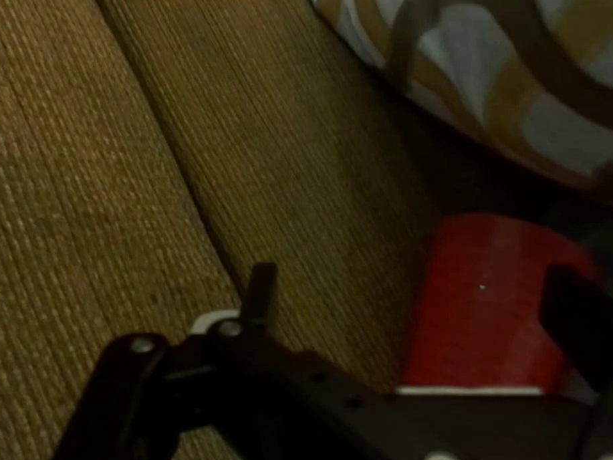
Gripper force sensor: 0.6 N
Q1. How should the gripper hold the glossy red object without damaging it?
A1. Grip its sides gently

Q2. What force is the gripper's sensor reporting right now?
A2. The gripper force sensor reads 0.6 N.

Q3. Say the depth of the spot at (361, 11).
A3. 27.6 cm

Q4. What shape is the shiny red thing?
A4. Roughly cylindrical

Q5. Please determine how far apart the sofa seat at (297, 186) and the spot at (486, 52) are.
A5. 10.8 cm

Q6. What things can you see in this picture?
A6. A ribbed brown surface, a patterned pillow, a red object and a black gripper are in view.

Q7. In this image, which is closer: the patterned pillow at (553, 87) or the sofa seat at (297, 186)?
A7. the patterned pillow

